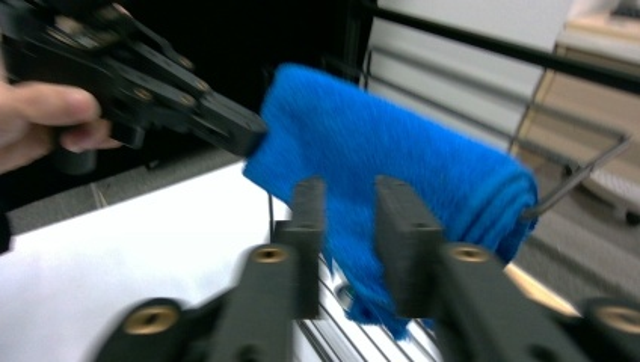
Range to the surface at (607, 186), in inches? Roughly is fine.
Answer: 54 inches.
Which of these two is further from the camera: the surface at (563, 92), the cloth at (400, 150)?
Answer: The surface at (563, 92).
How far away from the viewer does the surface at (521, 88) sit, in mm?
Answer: 1179 millimeters.
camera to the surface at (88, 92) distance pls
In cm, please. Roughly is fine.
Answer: 16 centimeters.
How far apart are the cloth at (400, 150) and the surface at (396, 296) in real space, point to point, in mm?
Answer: 76 millimeters.
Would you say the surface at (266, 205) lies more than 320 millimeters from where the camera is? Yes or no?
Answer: Yes.
